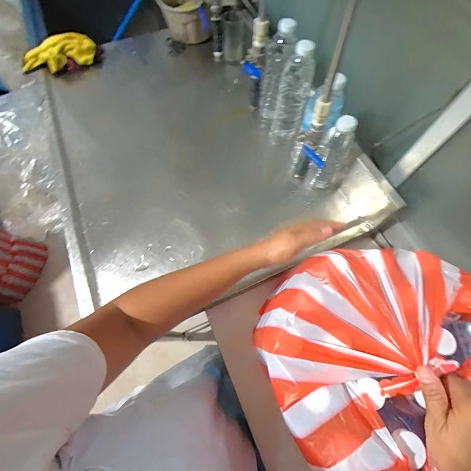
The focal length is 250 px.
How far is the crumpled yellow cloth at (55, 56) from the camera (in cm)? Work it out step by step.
Edges: (22, 62), (96, 45)
Physical size: about 22.5 cm
Size in pixels = sqrt((96 - 22)^2 + (62 - 45)^2) = 76 px
Distance = focal length * physical size / size in pixels = 250 * 22.5 / 76 = 74.0 cm
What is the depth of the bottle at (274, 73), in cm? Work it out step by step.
Edges: (293, 18), (260, 125)
Physical size: about 26.5 cm
Size in pixels = sqrt((293 - 260)^2 + (125 - 18)^2) = 112 px
Distance = focal length * physical size / size in pixels = 250 * 26.5 / 112 = 59.2 cm
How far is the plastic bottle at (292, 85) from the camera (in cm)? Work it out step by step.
Edges: (306, 39), (282, 141)
Physical size: about 23.7 cm
Size in pixels = sqrt((306 - 282)^2 + (141 - 39)^2) = 105 px
Distance = focal length * physical size / size in pixels = 250 * 23.7 / 105 = 56.4 cm
